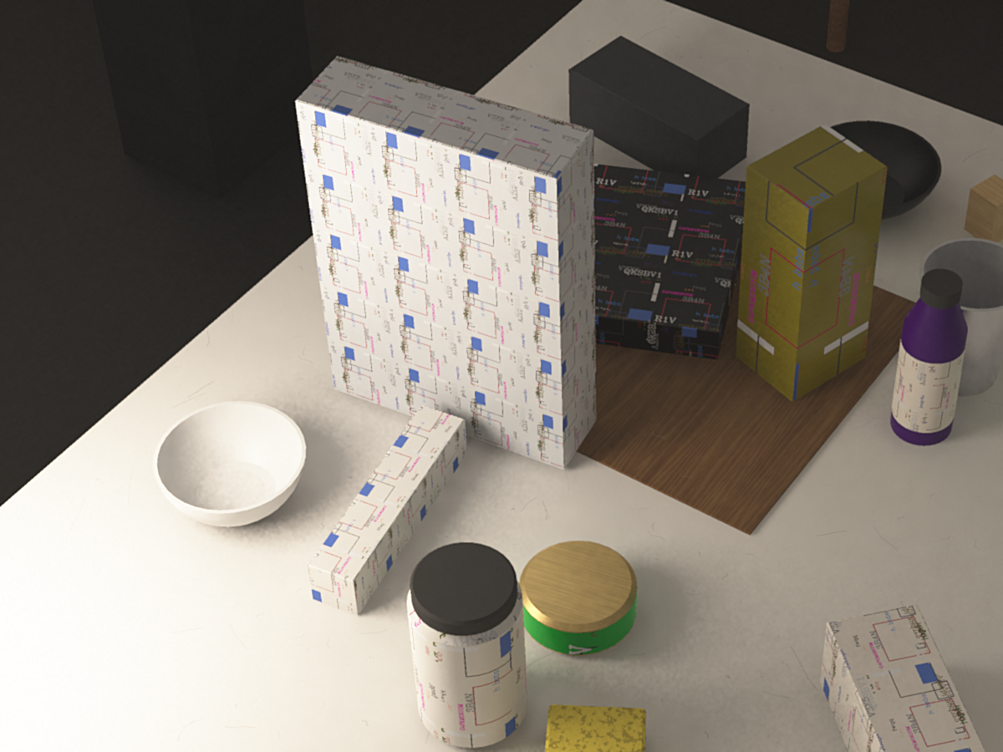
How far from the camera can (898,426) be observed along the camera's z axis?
164.3 centimetres

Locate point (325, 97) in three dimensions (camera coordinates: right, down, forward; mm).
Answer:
(-125, -199, 1500)

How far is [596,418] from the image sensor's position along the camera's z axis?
1673 millimetres

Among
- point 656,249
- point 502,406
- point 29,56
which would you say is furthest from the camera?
point 29,56

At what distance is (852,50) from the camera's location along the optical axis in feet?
10.604

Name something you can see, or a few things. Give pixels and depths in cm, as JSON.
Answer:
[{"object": "bowl", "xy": [230, 462], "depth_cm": 165.0}, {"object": "box", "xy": [658, 111], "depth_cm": 185.2}]

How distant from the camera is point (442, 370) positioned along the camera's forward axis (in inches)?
63.91

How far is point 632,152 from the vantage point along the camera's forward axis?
1.900 metres

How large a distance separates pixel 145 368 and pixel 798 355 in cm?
135.2

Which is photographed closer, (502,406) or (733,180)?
(502,406)

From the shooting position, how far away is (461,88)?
10.506 ft

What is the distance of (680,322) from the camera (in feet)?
5.580

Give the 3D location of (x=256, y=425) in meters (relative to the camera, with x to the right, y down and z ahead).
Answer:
(-0.192, 0.039, 1.646)

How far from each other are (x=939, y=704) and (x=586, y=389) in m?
0.386

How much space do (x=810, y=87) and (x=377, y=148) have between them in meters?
0.618

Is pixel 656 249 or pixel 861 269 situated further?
pixel 656 249

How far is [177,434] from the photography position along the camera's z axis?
1.628 m

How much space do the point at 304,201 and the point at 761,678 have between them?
1672 mm
